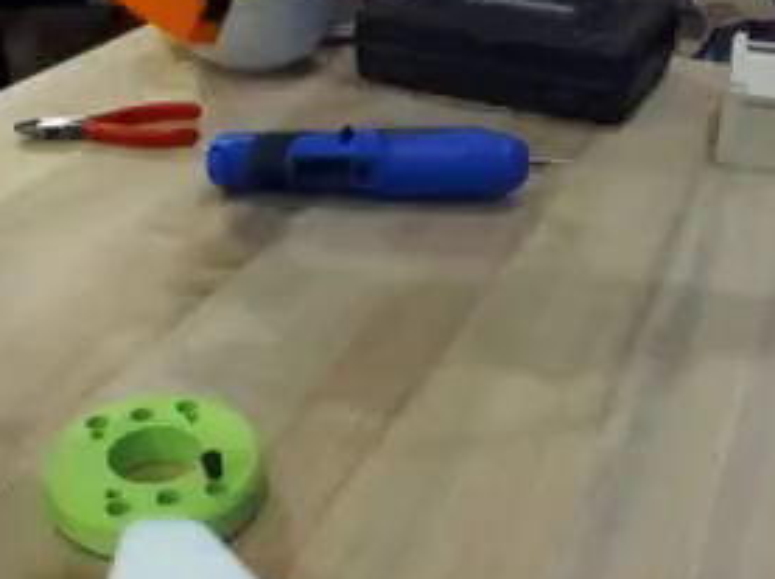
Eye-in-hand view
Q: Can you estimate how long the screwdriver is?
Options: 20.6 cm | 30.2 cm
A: 20.6 cm
